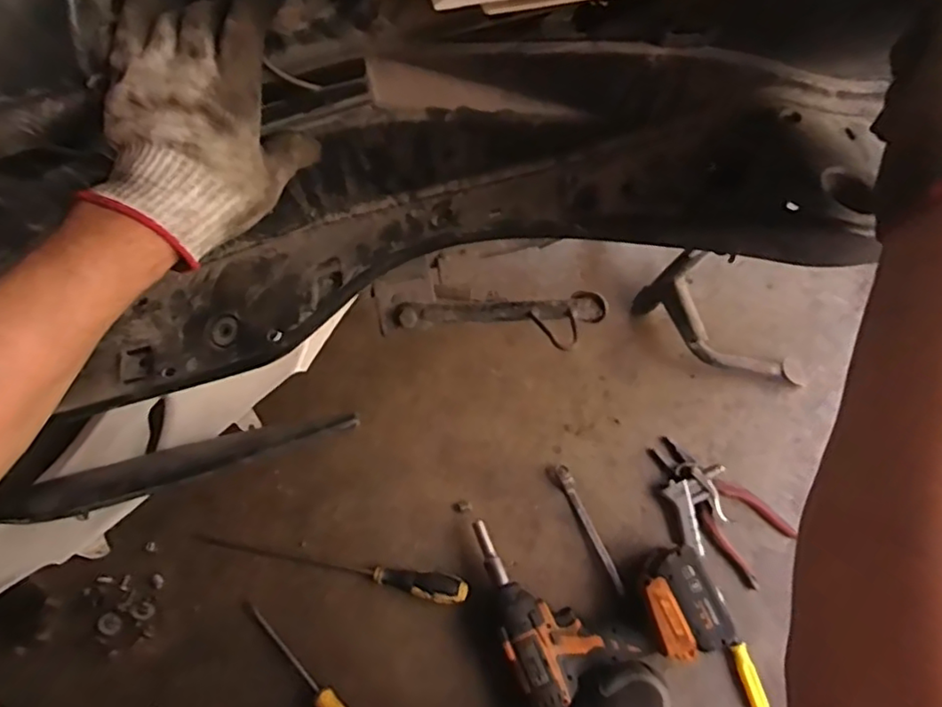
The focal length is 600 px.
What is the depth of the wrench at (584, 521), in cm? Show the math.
Opposite edges: (551, 464), (625, 593)
Actual size across the line of sight ≈ 18.0 cm
Size in the image = √((625 - 551)² + (593 - 464)²) = 149 px
Distance from the camera = focal length · actual size / size in the image = 600 · 18.0 / 149 = 72.5 cm
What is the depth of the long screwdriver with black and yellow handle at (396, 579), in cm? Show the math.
Opposite edges: (193, 537), (468, 593)
Actual size across the line of sight ≈ 33.9 cm
Size in the image = √((468 - 193)² + (593 - 537)²) = 281 px
Distance from the camera = focal length · actual size / size in the image = 600 · 33.9 / 281 = 72.4 cm
